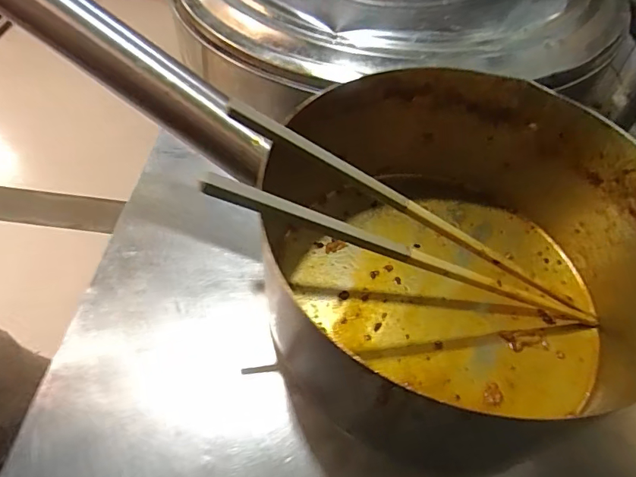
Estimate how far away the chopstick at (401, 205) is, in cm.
24.3
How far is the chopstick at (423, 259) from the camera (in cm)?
23.0
